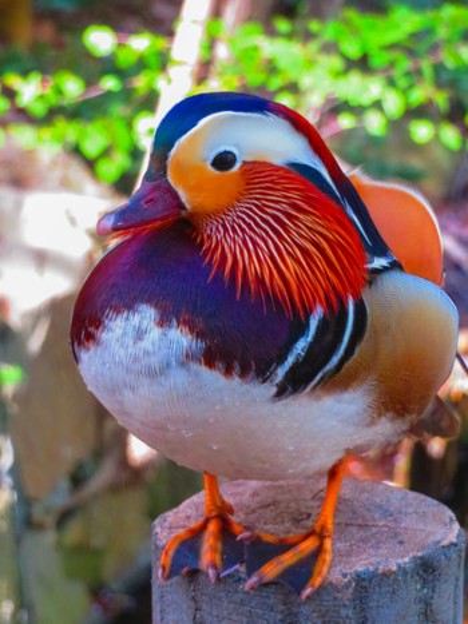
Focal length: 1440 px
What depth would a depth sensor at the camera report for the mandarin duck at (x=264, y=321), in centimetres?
I'd estimate 66.9 centimeters.

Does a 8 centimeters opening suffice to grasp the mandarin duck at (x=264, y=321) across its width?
no

